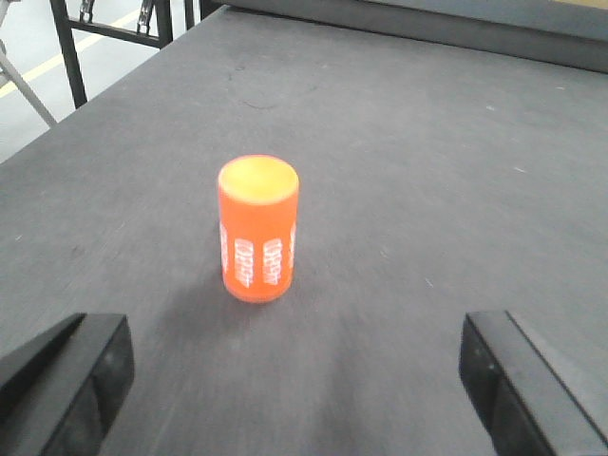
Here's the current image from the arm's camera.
Looking at the picture, what's the actual width of the upright orange cylinder? -> 4.4 centimetres.
The upright orange cylinder length? -> 9.1 centimetres.
